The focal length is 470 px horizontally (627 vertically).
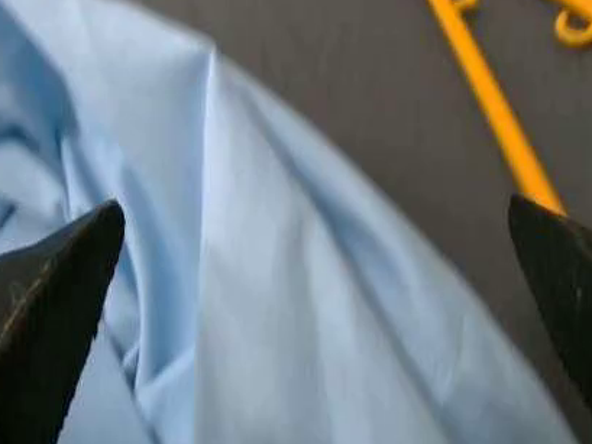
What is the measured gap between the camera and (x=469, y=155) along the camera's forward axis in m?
0.243

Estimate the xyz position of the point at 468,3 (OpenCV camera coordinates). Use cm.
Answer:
(10.4, -9.9, 28.8)

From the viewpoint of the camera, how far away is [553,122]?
0.243 metres

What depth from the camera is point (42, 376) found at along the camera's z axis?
0.277 ft

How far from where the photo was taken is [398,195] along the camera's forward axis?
237 mm

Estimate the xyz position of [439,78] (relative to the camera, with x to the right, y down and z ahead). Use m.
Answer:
(0.081, -0.061, 0.270)

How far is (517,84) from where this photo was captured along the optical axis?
0.257 m

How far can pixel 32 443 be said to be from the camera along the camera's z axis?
8.2cm

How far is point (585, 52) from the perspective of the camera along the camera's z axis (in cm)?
26.0

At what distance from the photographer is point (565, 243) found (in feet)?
0.334

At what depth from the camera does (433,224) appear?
0.228 metres
